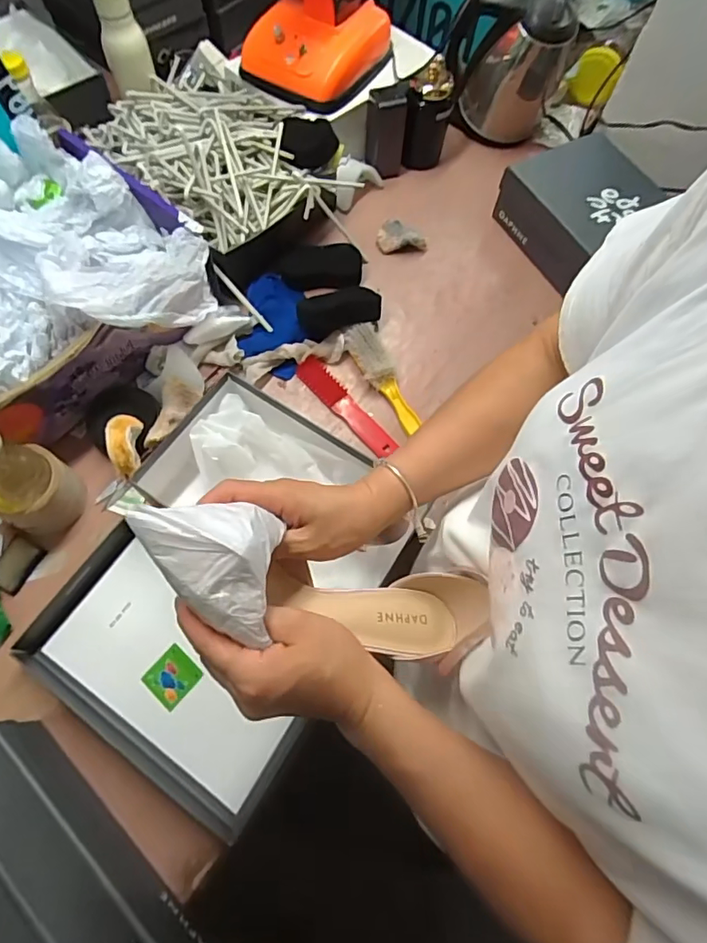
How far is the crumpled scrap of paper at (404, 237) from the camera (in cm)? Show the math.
Opposite edges: (376, 239), (425, 239)
Actual size ≈ 8.1 cm
Apparent size = 425 − 376 = 49 px
Focal length ≈ 530 px
Distance from the camera = focal length × actual size / apparent size = 530 × 8.1 / 49 = 87.6 cm
